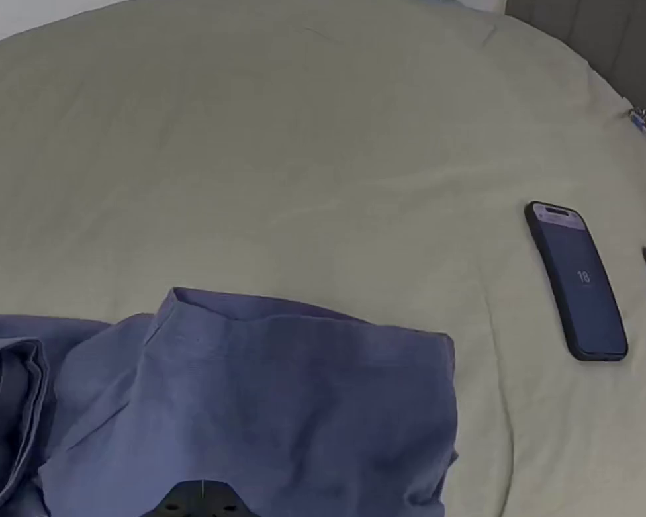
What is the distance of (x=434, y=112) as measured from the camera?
410 mm

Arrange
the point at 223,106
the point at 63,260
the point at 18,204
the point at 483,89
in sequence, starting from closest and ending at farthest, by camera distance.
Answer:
1. the point at 63,260
2. the point at 18,204
3. the point at 223,106
4. the point at 483,89

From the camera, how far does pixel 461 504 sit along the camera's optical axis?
0.595ft

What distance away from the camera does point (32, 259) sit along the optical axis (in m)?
0.236

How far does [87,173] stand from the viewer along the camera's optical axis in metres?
0.299

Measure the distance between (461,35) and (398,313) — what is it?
629 millimetres

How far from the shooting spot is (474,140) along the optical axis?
387 mm

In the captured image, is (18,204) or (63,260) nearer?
(63,260)

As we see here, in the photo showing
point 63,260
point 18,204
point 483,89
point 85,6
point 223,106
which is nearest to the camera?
point 63,260

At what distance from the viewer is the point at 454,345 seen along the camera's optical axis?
0.228m

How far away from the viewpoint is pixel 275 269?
0.256 meters

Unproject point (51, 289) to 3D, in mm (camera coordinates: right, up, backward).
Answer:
(-195, -17, -223)

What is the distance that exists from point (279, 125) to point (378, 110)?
0.112m

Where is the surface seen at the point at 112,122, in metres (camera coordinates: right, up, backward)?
(-0.216, 0.158, -0.351)

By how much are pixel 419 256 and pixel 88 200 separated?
27.4 cm

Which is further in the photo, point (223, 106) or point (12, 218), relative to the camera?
point (223, 106)

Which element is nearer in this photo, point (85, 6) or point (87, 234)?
point (87, 234)

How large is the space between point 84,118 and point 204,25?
1.081 ft

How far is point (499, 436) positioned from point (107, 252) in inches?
11.79

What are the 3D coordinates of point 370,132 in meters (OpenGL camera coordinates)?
(0.052, 0.125, -0.369)

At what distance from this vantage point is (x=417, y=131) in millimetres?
380

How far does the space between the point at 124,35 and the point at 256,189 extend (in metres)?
0.523

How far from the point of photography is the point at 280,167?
1.054 feet
